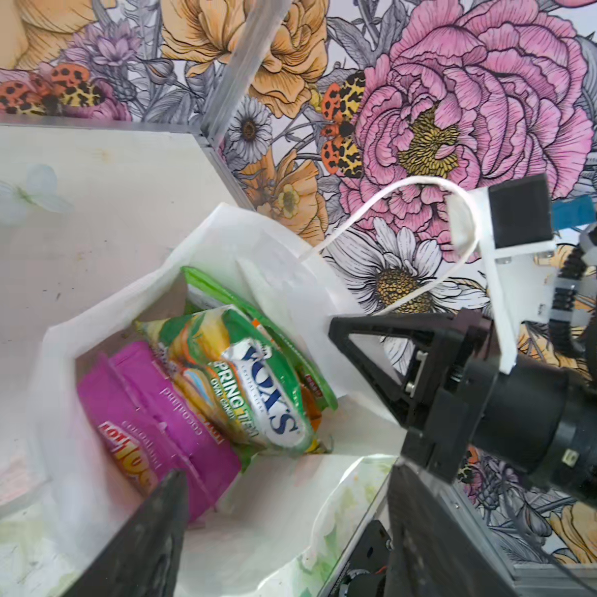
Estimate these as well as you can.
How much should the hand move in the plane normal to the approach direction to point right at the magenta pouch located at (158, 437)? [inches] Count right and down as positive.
[-4, 4]
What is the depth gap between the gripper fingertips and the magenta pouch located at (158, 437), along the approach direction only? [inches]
5
